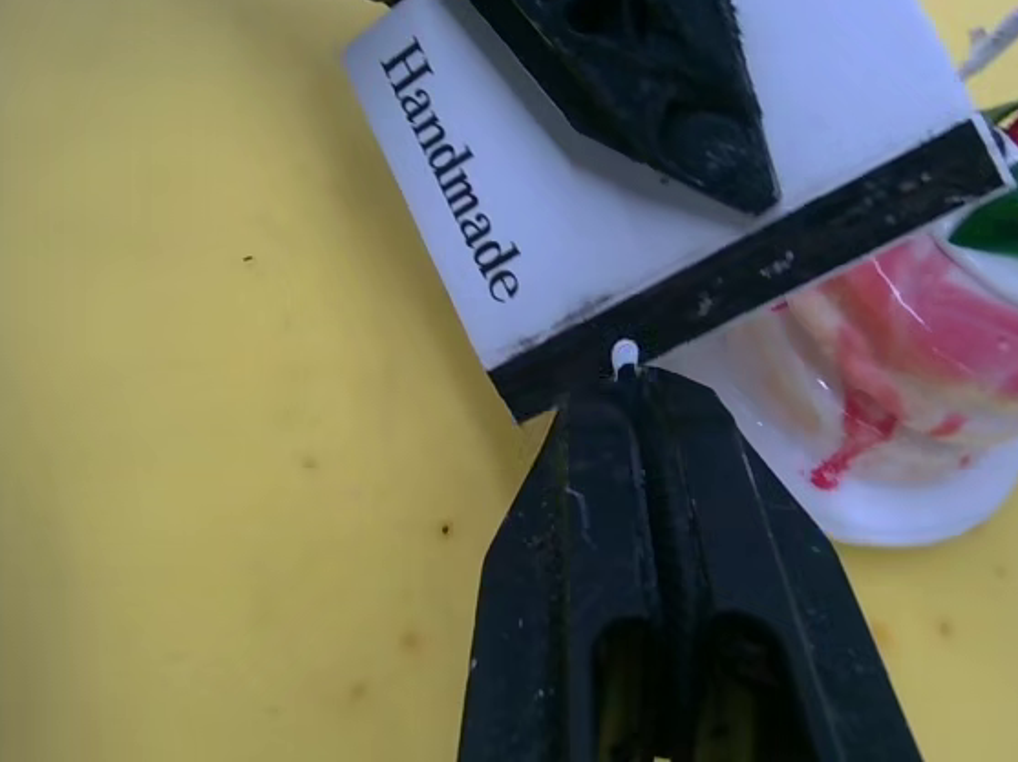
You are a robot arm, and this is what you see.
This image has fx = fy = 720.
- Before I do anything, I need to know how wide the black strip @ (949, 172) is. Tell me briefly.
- Somewhere near 10 millimetres.
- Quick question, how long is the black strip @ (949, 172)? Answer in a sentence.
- I'd say 80 millimetres.
